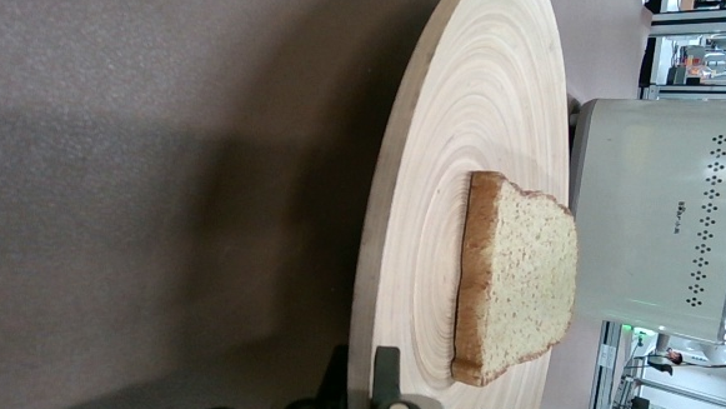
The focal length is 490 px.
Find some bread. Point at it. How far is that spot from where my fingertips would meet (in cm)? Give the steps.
Where the fingertips would meet: at (364, 393), depth: about 16.4 cm
Bread: at (521, 273), depth: about 27.8 cm
Ahead = object depth - fingertip depth = 27.8 - 16.4 = 11.4 cm
Right of the fingertips: about 8.3 cm
Down from the fingertips: about -2.6 cm
Distance = sqrt(ahead^2 + right^2 + down^2) = sqrt(11.4^2 + 8.3^2 + (-2.6)^2) = 14.3 cm
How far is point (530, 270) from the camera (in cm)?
28.7
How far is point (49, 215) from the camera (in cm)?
10.5
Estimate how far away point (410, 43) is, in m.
0.23
